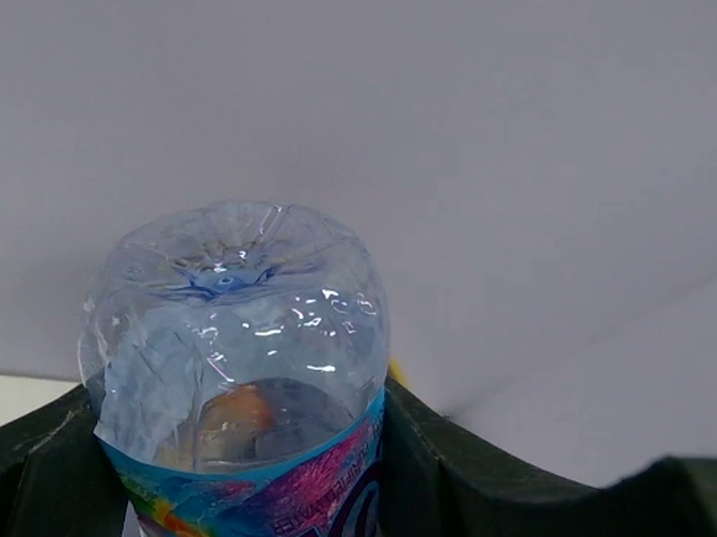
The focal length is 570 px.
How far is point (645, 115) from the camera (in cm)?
43.4
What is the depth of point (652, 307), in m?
0.743
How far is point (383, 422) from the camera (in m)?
0.114
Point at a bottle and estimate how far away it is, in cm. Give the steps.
Position in the image: (227, 437)
Endpoints: (96, 427), (380, 427)
Span in pixels = 380 - 96 = 284 px
True span ≈ 5.4 cm
Distance from the camera = focal length × true span / span in pixels = 570 × 5.4 / 284 = 10.8 cm
